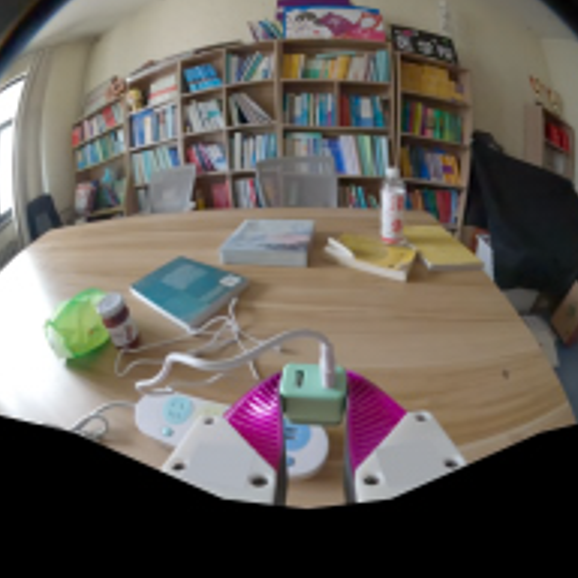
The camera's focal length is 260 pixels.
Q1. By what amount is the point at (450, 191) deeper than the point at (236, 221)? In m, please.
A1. roughly 0.77 metres

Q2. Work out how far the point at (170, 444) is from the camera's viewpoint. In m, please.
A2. roughly 0.23 metres

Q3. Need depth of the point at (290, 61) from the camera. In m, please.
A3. roughly 1.35 metres

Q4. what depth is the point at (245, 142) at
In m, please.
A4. roughly 1.71 metres

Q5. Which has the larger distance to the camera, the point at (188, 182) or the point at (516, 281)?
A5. the point at (188, 182)

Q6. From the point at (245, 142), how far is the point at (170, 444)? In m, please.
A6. roughly 1.94 metres

